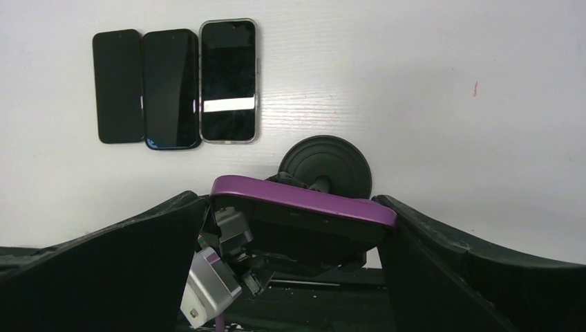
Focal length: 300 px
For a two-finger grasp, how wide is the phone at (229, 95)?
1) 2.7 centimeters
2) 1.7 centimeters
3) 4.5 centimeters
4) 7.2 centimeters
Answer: 4)
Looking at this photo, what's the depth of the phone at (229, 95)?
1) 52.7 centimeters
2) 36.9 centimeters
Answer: 2)
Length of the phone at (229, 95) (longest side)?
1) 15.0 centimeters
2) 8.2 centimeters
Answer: 1)
